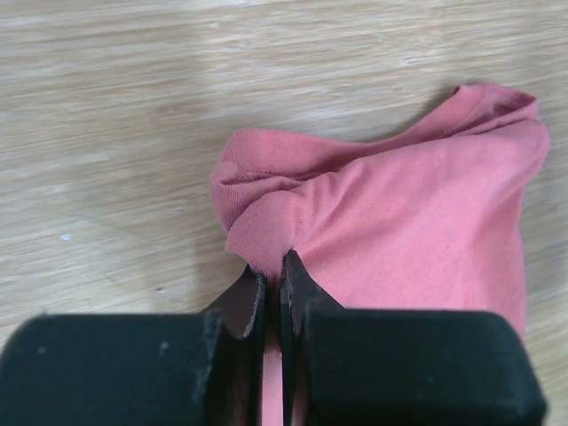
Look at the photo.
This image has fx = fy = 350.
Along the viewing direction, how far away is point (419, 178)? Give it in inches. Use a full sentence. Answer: Point (419, 178) sits 8.4 inches from the camera.
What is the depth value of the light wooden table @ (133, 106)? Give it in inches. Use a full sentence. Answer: The distance between the lens and the light wooden table @ (133, 106) is 7.3 inches.
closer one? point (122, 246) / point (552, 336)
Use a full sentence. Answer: Depth-wise, of point (122, 246) and point (552, 336), the nearer is point (122, 246).
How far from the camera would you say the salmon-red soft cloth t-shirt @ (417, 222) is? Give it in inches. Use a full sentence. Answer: Along the camera's viewing axis, the salmon-red soft cloth t-shirt @ (417, 222) is 8.6 inches out.
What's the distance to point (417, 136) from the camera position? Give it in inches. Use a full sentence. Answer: Point (417, 136) has a depth from the camera of 9.0 inches.
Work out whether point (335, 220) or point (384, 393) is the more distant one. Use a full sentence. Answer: Of point (335, 220) and point (384, 393), the one with the larger depth is point (335, 220).
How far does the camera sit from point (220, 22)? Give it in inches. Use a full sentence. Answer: The camera depth at point (220, 22) is 7.4 inches.
